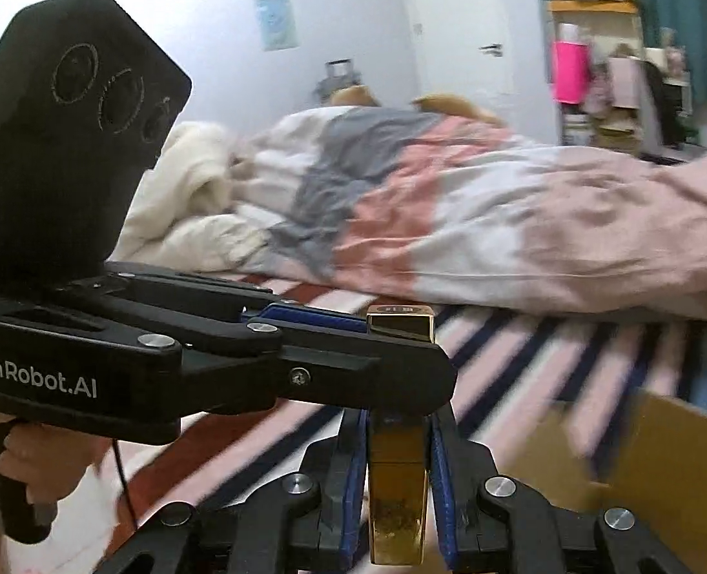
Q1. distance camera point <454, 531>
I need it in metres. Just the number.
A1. 0.063

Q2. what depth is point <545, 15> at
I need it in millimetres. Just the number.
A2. 1998

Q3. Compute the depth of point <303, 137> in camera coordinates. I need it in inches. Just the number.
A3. 32.1

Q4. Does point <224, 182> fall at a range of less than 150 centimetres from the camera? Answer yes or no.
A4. Yes.

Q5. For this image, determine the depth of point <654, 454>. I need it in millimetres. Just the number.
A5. 155

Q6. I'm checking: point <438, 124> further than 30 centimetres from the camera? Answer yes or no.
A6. Yes.

